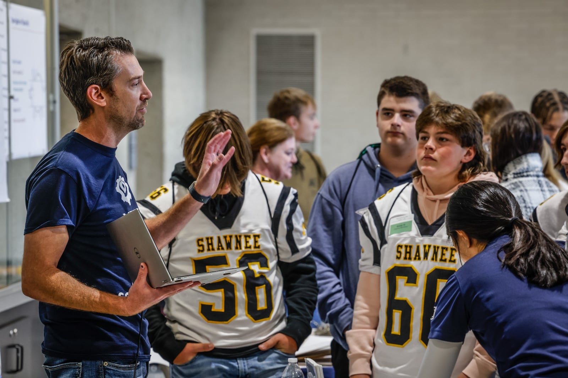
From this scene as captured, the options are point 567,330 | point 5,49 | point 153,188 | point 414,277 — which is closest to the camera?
point 567,330

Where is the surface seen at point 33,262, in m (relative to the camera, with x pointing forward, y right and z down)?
(2.64, -0.58, 0.17)

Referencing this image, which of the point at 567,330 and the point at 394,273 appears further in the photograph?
the point at 394,273

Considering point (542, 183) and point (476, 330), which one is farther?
point (542, 183)

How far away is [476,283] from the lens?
297cm

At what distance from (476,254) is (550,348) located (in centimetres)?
51

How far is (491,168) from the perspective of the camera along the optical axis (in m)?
6.05

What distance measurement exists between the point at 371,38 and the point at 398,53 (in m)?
0.47

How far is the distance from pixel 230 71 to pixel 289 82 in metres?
0.89

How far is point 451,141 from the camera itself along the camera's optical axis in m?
4.10

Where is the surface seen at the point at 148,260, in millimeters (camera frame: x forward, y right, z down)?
(2730, -326, 171)

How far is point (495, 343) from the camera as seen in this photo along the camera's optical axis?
2934 mm

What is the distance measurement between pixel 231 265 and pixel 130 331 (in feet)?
3.46

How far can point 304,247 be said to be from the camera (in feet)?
14.0

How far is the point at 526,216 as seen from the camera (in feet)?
18.5

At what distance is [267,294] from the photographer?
4.05 m

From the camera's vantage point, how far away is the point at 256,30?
17.0 meters

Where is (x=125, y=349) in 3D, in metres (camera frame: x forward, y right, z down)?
(2.93, -0.41, 0.41)

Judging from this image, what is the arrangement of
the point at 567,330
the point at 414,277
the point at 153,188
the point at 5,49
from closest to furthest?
the point at 567,330, the point at 414,277, the point at 5,49, the point at 153,188

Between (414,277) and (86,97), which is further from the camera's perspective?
(414,277)

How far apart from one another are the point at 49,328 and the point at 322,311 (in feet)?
6.33

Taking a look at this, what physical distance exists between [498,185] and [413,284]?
0.74 metres

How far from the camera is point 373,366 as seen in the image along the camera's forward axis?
4047 mm
